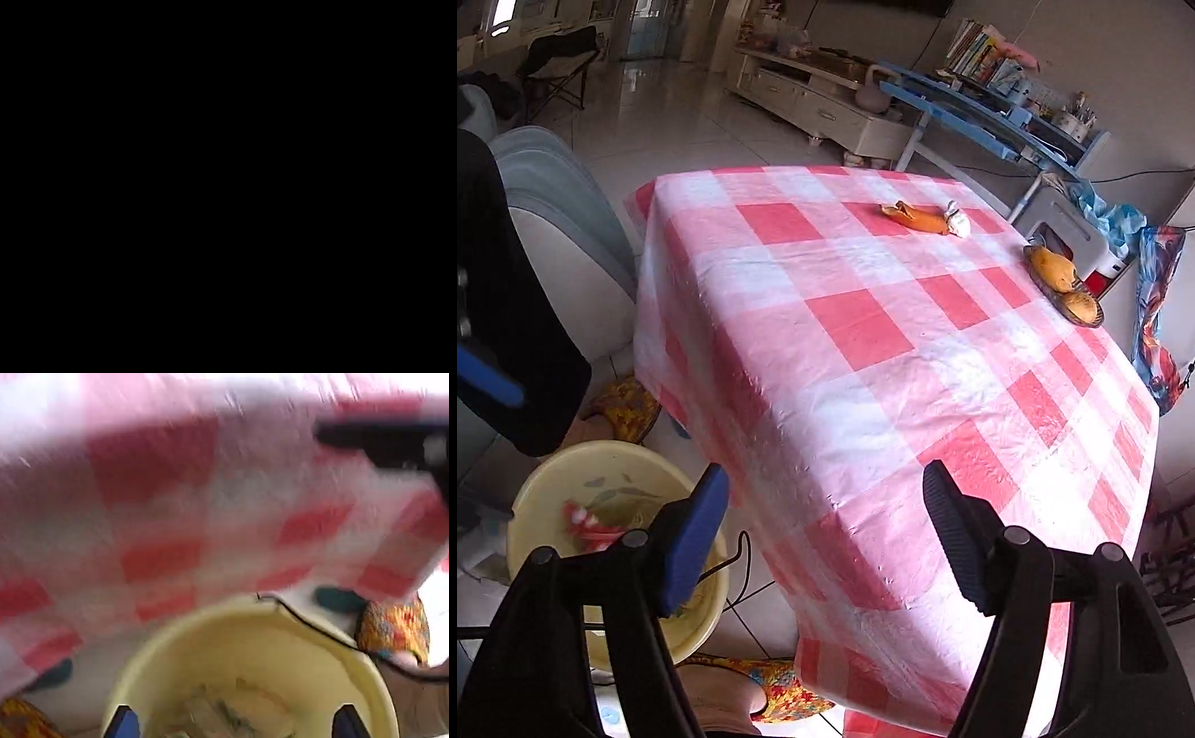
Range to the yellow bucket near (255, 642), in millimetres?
395 millimeters
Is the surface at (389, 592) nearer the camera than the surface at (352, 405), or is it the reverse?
the surface at (352, 405)
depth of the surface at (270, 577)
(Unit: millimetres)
434 millimeters
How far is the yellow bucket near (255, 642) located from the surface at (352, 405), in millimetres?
248 millimeters
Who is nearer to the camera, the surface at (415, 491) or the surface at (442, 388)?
the surface at (442, 388)
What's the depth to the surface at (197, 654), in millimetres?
418 millimeters
